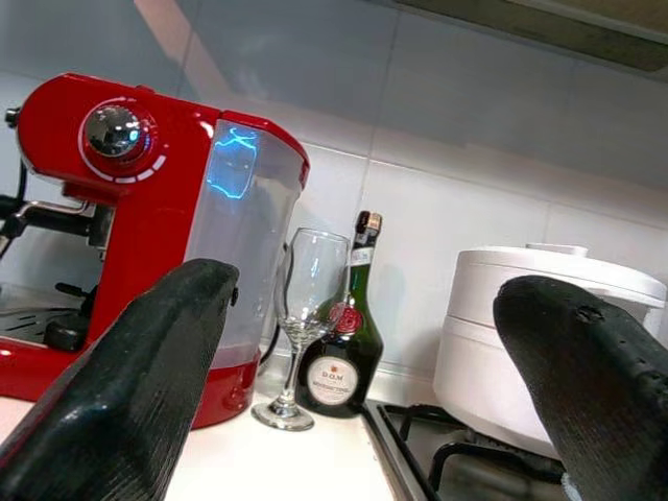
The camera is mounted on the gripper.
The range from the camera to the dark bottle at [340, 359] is 47cm.
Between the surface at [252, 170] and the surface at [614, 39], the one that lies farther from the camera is the surface at [614, 39].
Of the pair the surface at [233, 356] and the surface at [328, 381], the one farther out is the surface at [328, 381].
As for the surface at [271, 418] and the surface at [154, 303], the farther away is the surface at [271, 418].
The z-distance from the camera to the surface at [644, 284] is 37cm.
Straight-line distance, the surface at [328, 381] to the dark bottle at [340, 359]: 3cm.
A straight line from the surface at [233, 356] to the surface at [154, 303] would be 34cm long.
